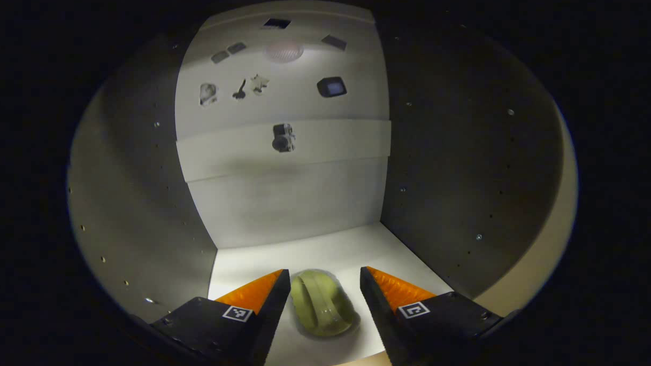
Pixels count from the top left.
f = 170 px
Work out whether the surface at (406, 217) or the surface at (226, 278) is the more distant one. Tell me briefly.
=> Farther: the surface at (406, 217)
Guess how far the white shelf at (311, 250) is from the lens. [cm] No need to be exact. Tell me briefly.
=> Depth: 29 cm.
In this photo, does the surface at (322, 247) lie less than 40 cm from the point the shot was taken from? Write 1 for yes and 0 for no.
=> 1
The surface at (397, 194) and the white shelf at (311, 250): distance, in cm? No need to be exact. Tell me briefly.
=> I'd say 20 cm.
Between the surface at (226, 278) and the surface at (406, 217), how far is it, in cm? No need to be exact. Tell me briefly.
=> I get 34 cm.
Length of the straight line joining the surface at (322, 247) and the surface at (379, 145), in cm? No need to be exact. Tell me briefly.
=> My estimate is 24 cm.
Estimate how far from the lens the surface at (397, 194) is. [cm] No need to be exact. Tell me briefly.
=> It's roughly 31 cm from the lens.
